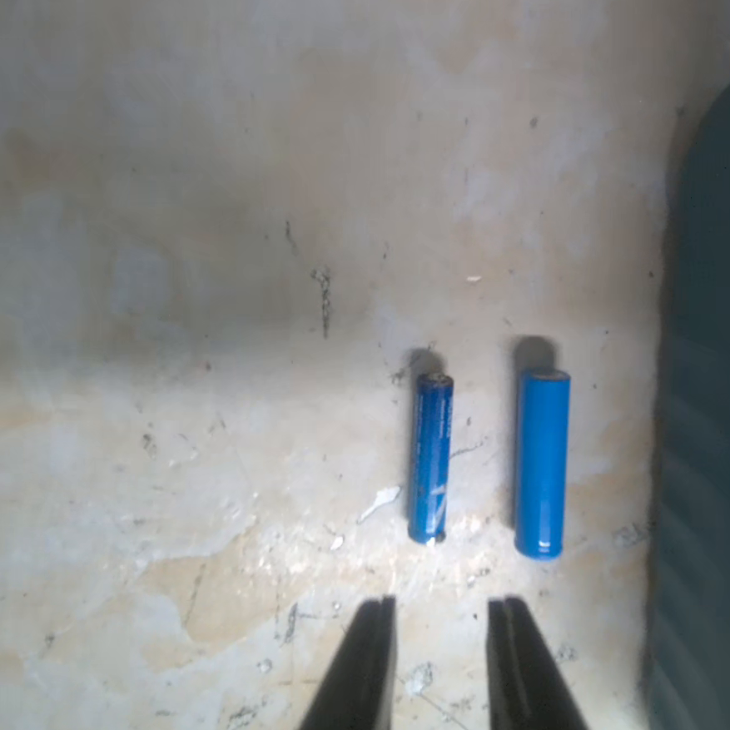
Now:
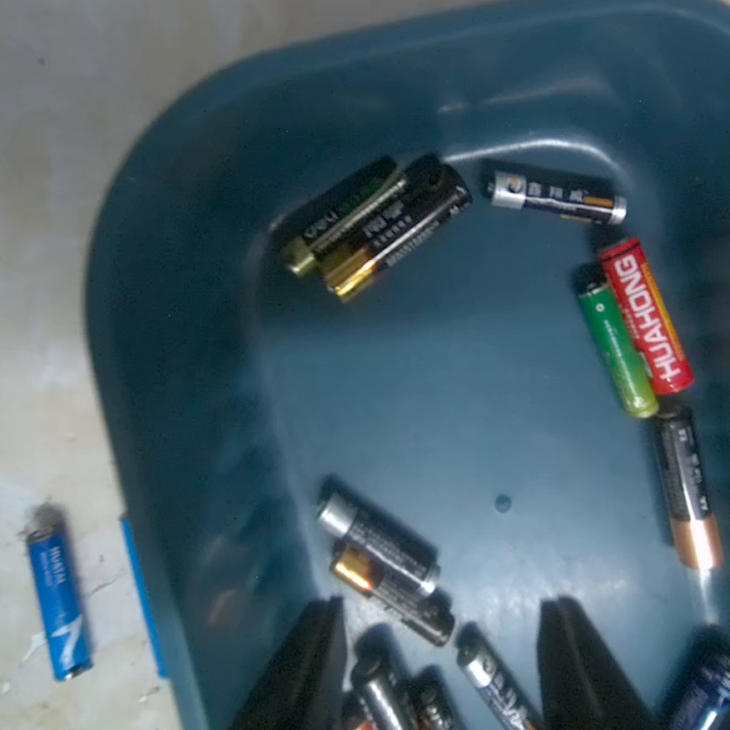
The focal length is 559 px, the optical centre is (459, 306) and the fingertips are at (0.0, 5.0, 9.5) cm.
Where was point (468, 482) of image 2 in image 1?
out of view
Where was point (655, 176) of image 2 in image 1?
out of view
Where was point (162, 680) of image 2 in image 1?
[515, 557]
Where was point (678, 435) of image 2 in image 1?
out of view
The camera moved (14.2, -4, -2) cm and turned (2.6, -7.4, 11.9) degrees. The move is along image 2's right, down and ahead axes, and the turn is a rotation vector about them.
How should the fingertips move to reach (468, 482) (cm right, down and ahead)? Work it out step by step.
Match in image 1: out of view, so can't triangulate
Depth by eye ≈ 18.2 cm
Right of the camera ≈ 0.3 cm
Down from the camera ≈ 5.3 cm
From the fingertips = (right, down, depth) - fingertips = (0.3, 5.3, 18.2) - (0.0, 5.0, 9.5) = (0.3, 0.3, 8.7) cm
Between the fingers? no
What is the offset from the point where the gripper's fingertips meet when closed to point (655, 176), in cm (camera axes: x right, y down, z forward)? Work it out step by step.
Match in image 1: out of view, so can't triangulate
Depth by eye ≈ 17.6 cm
Right of the camera ≈ 6.2 cm
Down from the camera ≈ -3.8 cm
From the fingertips = (right, down, depth) - fingertips = (6.2, -3.8, 17.6) - (0.0, 5.0, 9.5) = (6.2, -8.8, 8.1) cm
Between the fingers? no
